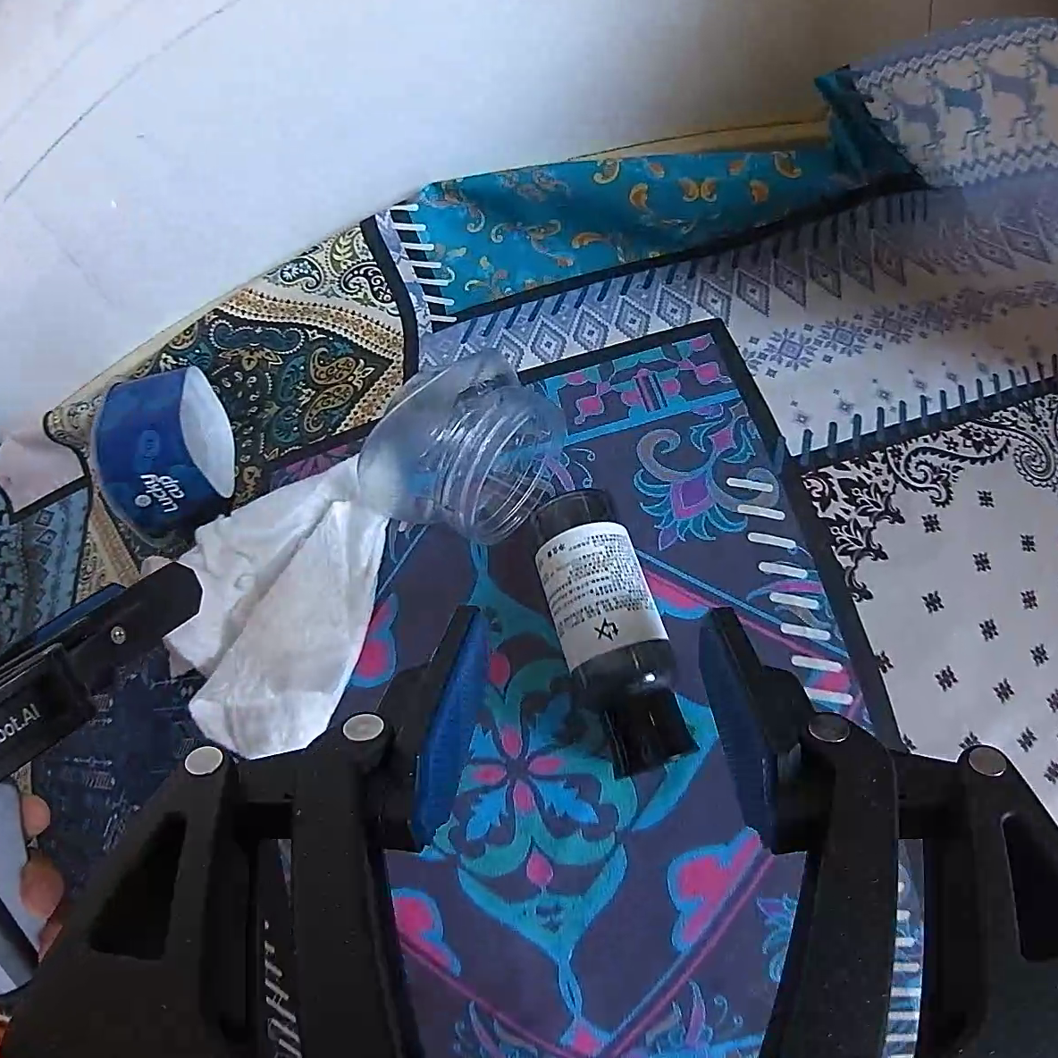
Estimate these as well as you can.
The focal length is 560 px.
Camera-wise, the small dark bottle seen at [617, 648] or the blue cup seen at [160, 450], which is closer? the small dark bottle
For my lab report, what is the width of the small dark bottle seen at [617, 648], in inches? Roughly 1 inch.
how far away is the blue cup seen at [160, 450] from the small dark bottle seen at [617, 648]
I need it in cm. roughly 18 centimetres
